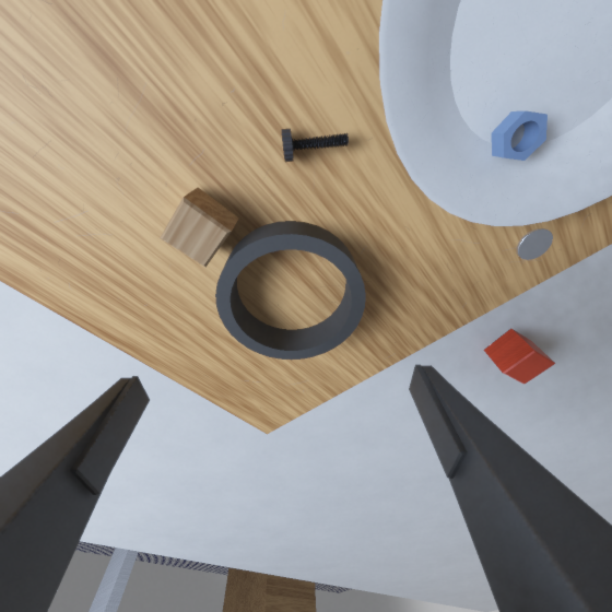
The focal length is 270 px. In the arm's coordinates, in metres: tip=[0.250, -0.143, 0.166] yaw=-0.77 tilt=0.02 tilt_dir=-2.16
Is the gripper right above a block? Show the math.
Block: at (199, 226)
Going straight down, the gripper lands at: (285, 268)
Error right in the image ~ -0.040 m
Error up in the image ~ 0.039 m
Image right, in the arm's axes = (cos(yaw), sin(yaw)) = (cos(-0.77), sin(-0.77)) = (0.718, -0.696)
Image up, in the arm's axes = (-sin(yaw), cos(yaw)) = (0.696, 0.718)
Move = error right * image right + error up * image up = -0.040 * (0.718, -0.696) + 0.039 * (0.696, 0.718) = (-0.002, 0.056) m
Target = tip + move = (0.250, -0.143) + (-0.002, 0.056) = (0.248, -0.087) m
Distance to move = sqrt((-0.002)**2 + 0.056**2) = 0.056 m
Lined up (within 0.02 m)? 0.056 >= 0.02, so no
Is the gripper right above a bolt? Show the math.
Bolt: at (308, 143)
Going straight down, the gripper lands at: (285, 268)
Error right in the image ~ 0.016 m
Error up in the image ~ 0.073 m
Image right, in the arm's axes = (cos(yaw), sin(yaw)) = (cos(-0.77), sin(-0.77)) = (0.718, -0.696)
Image up, in the arm's axes = (-sin(yaw), cos(yaw)) = (0.696, 0.718)
Move = error right * image right + error up * image up = 0.016 * (0.718, -0.696) + 0.073 * (0.696, 0.718) = (0.062, 0.041) m
Target = tip + move = (0.250, -0.143) + (0.062, 0.041) = (0.312, -0.102) m
Distance to move = sqrt(0.062**2 + 0.041**2) = 0.074 m
Lined up (within 0.02 m)? 0.074 >= 0.02, so no
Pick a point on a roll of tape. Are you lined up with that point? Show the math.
Roll of tape: at (289, 338)
Going straight down, the gripper lands at: (285, 268)
Error right in the image ~ -0.001 m
Error up in the image ~ -0.052 m
Image right, in the arm's axes = (cos(yaw), sin(yaw)) = (cos(-0.77), sin(-0.77)) = (0.718, -0.696)
Image up, in the arm's axes = (-sin(yaw), cos(yaw)) = (0.696, 0.718)
Move = error right * image right + error up * image up = -0.001 * (0.718, -0.696) + (-0.052) * (0.696, 0.718) = (-0.037, -0.037) m
Target = tip + move = (0.250, -0.143) + (-0.037, -0.037) = (0.213, -0.180) m
Distance to move = sqrt((-0.037)**2 + (-0.037)**2) = 0.052 m
Lined up (within 0.02 m)? 0.052 >= 0.02, so no
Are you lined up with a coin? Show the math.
Coin: at (534, 244)
Going straight down, the gripper lands at: (285, 268)
Error right in the image ~ 0.163 m
Error up in the image ~ 0.012 m
Image right, in the arm's axes = (cos(yaw), sin(yaw)) = (cos(-0.77), sin(-0.77)) = (0.718, -0.696)
Image up, in the arm's axes = (-sin(yaw), cos(yaw)) = (0.696, 0.718)
Move = error right * image right + error up * image up = 0.163 * (0.718, -0.696) + 0.012 * (0.696, 0.718) = (0.125, -0.105) m
Target = tip + move = (0.250, -0.143) + (0.125, -0.105) = (0.375, -0.248) m
Distance to move = sqrt(0.125**2 + (-0.105)**2) = 0.163 m
Lined up (within 0.02 m)? 0.163 >= 0.02, so no
